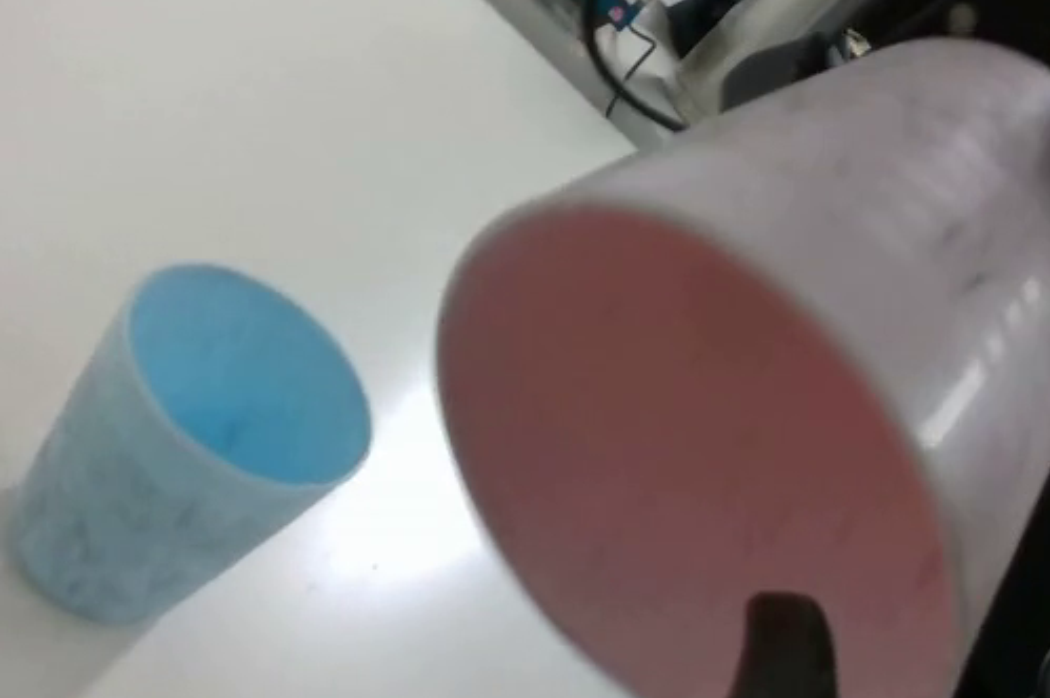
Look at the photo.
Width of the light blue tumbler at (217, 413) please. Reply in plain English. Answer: The real width of the light blue tumbler at (217, 413) is roughly 2.6 in.
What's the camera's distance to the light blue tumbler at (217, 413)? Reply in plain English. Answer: The light blue tumbler at (217, 413) sits 15.4 in from the camera.
